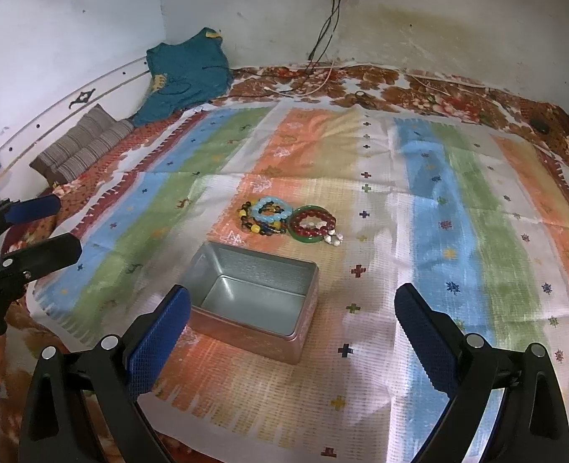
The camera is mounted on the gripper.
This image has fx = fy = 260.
Depth reading at the surface at (498, 297)? In millimeters, please. Roughly is fine. Just the number. Answer: 259
Depth reading at the surface at (441, 240)? In millimeters, please. Roughly is fine. Just the number. Answer: 344
Depth reading at the surface at (223, 145)? In millimeters, please. Roughly is fine. Just the number. Answer: 611
Depth reading at the surface at (450, 285)? In millimeters, please. Roughly is fine. Just the number. Answer: 292
Depth reading at the surface at (345, 66)? In millimeters, please. Roughly is fine. Just the number. Answer: 887
